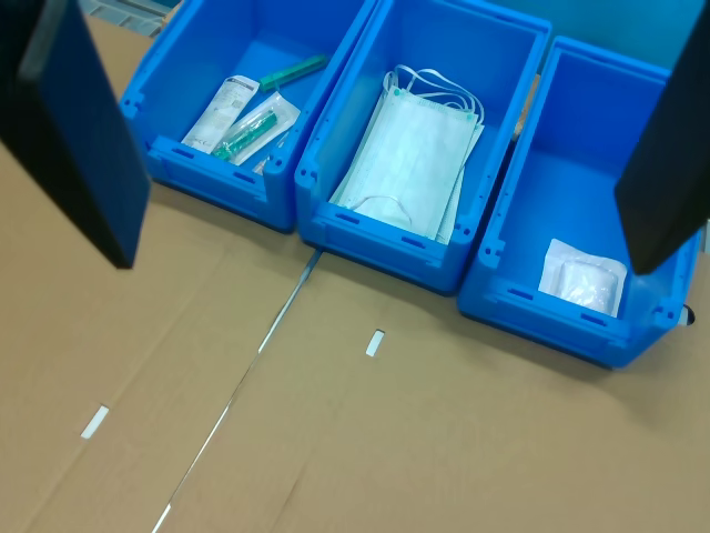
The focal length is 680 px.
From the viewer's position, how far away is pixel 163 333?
56.2 cm

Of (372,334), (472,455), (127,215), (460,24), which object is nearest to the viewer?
(127,215)

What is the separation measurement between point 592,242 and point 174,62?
16.50 inches

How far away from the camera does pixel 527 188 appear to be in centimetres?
68.0

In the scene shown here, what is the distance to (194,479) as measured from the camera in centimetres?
49.7

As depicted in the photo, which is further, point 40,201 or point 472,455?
point 40,201

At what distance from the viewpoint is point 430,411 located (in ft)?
1.801

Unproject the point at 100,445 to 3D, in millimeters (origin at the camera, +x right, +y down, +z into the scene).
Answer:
(-188, 132, 503)

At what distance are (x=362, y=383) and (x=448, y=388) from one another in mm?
71

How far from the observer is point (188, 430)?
0.518 m

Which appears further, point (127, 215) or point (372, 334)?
point (372, 334)

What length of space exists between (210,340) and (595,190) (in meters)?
0.400

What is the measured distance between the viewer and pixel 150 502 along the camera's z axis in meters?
0.485

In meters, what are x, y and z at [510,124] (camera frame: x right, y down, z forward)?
(0.125, -0.115, 0.562)

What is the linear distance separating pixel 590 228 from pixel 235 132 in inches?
14.09

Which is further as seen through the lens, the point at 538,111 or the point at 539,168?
the point at 539,168

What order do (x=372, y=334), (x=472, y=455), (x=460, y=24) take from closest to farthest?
(x=472, y=455) → (x=372, y=334) → (x=460, y=24)

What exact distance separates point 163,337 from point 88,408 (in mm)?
78

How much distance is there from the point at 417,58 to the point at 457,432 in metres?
0.374

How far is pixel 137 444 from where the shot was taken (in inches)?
19.96

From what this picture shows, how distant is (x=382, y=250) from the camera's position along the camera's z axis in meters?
0.581

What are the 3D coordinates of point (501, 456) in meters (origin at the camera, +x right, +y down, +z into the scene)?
(0.111, 0.149, 0.533)

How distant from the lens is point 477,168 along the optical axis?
0.680 meters
